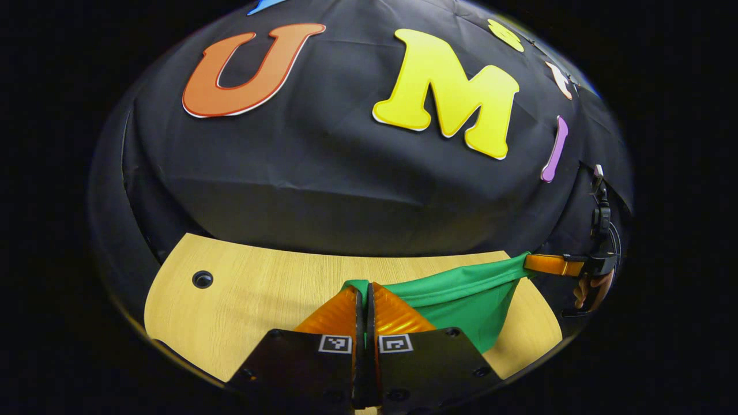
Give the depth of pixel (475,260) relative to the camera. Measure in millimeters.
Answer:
508mm
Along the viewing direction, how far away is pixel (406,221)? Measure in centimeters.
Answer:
41.0cm
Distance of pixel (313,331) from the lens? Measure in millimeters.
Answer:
74mm
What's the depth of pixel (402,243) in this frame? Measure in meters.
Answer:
0.448m
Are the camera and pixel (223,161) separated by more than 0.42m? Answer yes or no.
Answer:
no
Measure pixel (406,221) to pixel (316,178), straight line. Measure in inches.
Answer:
8.8in
